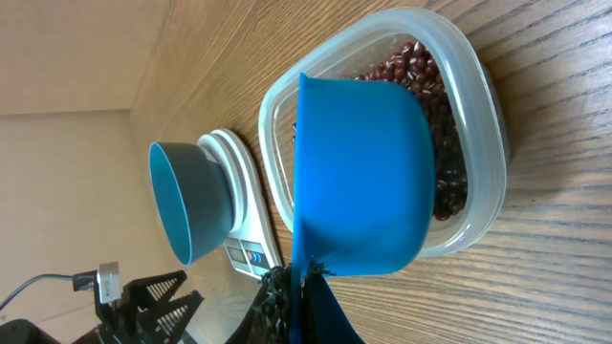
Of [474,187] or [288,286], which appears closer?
[288,286]

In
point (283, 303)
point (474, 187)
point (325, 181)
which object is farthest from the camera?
point (474, 187)

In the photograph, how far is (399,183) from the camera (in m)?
0.099

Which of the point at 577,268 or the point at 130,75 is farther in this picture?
the point at 130,75

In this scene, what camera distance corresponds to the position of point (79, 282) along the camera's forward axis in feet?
1.305

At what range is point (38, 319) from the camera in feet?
2.990

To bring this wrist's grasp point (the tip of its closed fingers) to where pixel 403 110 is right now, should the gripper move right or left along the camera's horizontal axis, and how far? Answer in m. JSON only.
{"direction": "right", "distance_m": 0.035}

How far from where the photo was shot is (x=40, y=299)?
0.916 meters

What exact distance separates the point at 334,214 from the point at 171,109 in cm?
66.2

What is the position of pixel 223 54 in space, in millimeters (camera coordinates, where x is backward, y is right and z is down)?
(-422, -110, -158)

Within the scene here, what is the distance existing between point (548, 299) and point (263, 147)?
0.657 ft

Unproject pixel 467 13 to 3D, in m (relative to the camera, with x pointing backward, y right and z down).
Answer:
(-0.174, 0.093, -0.089)

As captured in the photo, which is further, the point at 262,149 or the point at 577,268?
the point at 262,149

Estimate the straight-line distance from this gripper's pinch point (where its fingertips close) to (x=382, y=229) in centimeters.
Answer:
3.0

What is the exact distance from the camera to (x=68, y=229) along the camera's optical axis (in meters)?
0.980

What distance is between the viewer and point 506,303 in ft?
0.621

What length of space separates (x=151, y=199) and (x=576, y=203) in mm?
1160

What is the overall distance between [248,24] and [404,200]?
0.329 metres

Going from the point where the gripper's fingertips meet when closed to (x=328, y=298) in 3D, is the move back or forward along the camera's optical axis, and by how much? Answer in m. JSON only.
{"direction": "back", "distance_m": 0.023}

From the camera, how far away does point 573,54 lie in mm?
142

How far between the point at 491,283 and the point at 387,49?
157mm

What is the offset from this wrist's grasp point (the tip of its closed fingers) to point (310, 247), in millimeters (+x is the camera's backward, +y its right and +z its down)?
(-2, 2, -11)

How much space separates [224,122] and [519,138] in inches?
15.10

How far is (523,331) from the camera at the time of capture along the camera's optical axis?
0.605 ft

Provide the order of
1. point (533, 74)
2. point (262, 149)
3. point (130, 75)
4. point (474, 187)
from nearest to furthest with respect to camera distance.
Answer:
point (474, 187) → point (533, 74) → point (262, 149) → point (130, 75)

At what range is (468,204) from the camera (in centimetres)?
12.1

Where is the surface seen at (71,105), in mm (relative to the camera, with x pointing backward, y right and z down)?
(-919, -695, -195)
